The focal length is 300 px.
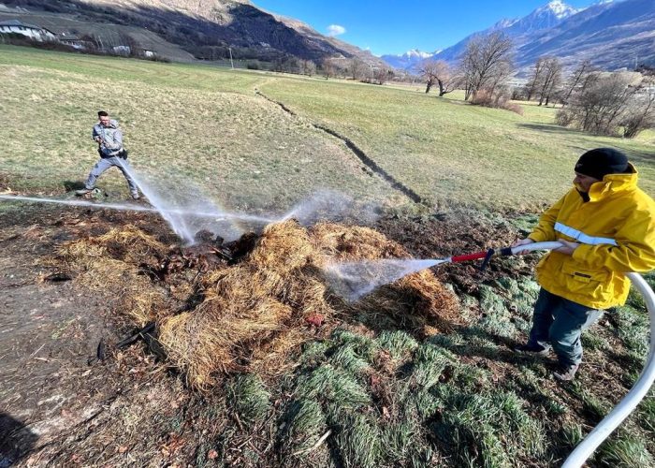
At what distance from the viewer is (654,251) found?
2.36 metres

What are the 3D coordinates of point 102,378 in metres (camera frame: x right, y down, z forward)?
(-2.38, 1.53, 3.21)

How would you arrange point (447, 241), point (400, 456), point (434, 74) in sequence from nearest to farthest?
point (400, 456)
point (447, 241)
point (434, 74)

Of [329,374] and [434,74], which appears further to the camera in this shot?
[434,74]

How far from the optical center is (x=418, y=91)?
68.0 metres

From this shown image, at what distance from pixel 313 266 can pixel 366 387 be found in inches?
77.8

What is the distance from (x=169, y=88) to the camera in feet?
80.7

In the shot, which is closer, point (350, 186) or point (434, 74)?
point (350, 186)

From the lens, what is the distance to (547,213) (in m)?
3.46

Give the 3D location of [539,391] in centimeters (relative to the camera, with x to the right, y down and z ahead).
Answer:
(235, 175, 337)

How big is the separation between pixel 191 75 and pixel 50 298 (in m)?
42.2

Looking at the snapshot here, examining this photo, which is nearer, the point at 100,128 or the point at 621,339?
the point at 621,339

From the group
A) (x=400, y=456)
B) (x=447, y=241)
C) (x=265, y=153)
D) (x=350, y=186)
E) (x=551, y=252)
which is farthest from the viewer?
(x=265, y=153)

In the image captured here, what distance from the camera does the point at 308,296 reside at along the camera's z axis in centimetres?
428

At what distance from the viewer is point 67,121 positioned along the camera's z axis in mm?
13078

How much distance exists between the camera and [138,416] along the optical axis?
290 cm

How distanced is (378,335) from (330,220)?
401cm

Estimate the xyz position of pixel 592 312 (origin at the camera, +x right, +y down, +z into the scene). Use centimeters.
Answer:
(259, 76, 296)

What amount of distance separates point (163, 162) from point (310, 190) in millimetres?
5397

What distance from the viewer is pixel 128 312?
3.91 metres

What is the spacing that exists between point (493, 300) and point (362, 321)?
2298mm

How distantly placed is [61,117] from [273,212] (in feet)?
41.0

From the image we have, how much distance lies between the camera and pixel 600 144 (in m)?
23.9
